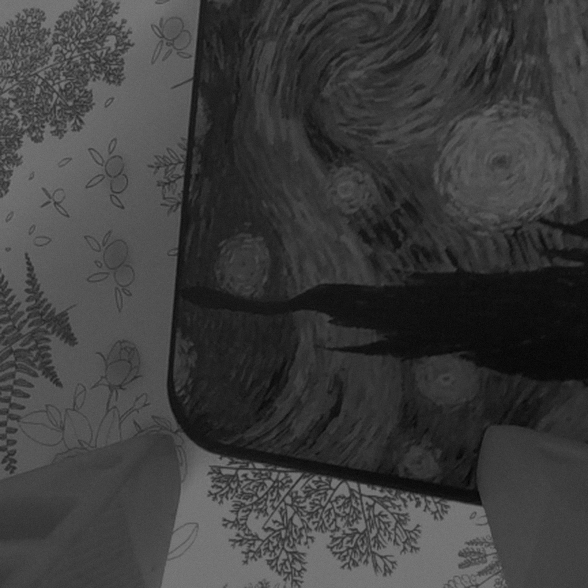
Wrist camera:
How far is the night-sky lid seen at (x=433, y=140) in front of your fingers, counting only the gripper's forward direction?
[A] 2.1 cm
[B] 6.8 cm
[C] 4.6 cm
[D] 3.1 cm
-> [D] 3.1 cm
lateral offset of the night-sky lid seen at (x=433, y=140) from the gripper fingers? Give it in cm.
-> Right: 1.8 cm
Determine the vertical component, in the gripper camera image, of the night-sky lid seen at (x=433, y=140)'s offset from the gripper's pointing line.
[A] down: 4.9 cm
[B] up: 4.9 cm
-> [B] up: 4.9 cm
